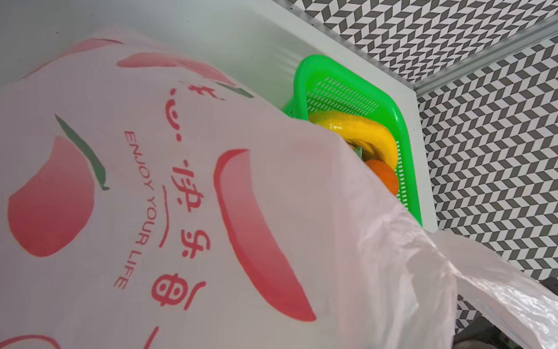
Is the camera more than 0.19 meters away from the spot at (315,86)?
yes

Depth to the spot at (493,228), please. In metres, please.
0.658 meters

Can you tell how far the spot at (32,6) is from the camera? In metres, please.
0.324 meters

For this image, determine the depth of the spot at (260,68). In metres, please.
0.467 meters

i need the depth for the spot at (368,67)
In metres, please.
0.664 meters

Give me the range from the camera to the spot at (510,151). In metres, please.
0.636 meters

Say the depth of the spot at (375,73). In metres, please.
0.680 meters

